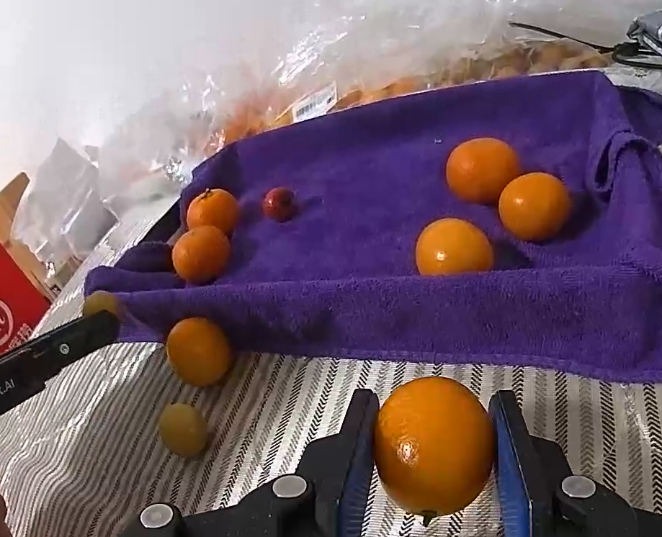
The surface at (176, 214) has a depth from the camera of 35.7 cm.
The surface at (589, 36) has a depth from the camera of 30.6 cm.
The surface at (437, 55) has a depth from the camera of 35.9 cm.
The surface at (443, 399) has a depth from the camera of 10.0 cm.
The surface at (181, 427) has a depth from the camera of 18.0 cm.
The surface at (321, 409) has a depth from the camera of 17.7 cm.
